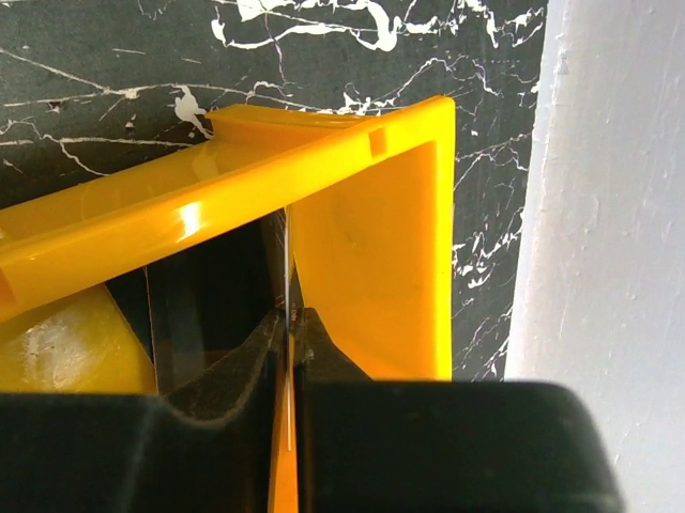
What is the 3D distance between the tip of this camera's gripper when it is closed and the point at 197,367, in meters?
0.056

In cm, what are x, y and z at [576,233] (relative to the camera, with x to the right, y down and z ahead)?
(19.5, -1.9, 40.0)

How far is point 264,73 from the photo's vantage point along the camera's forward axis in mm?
180

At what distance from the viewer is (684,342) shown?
0.370 m

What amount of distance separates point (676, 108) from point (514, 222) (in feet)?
0.419

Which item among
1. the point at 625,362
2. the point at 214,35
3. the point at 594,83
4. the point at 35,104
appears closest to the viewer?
the point at 35,104

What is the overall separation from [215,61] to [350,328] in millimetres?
120

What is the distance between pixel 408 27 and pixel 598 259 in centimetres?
26.8

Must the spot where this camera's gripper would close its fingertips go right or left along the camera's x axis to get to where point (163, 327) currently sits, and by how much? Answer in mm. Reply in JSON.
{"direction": "left", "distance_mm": 48}

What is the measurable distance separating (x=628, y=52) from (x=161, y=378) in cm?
36.6

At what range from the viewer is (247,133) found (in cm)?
14.5

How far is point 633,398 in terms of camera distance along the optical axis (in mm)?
413

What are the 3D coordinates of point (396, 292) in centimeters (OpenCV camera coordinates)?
(2.0, 1.3, 17.4)

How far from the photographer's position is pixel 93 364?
15.4cm

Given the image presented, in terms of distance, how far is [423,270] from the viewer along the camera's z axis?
16.0 centimetres

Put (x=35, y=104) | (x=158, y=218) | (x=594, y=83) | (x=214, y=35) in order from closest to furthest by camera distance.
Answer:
(x=158, y=218), (x=35, y=104), (x=214, y=35), (x=594, y=83)

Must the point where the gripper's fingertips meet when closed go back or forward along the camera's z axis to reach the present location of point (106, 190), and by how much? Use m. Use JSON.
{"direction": "back", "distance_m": 0.020}

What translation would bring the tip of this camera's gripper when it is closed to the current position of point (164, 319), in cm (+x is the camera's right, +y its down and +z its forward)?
(-4.8, 0.4, 1.7)

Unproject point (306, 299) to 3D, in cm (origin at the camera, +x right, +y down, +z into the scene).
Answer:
(-1.7, 2.1, 22.0)

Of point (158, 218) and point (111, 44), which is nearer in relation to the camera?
point (158, 218)

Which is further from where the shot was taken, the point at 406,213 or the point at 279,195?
the point at 406,213

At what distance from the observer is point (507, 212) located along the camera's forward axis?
0.371 m

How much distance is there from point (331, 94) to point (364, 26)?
36 millimetres

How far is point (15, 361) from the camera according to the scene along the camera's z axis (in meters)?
0.135

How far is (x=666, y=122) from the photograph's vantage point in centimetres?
33.3

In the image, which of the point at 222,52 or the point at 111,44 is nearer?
the point at 111,44
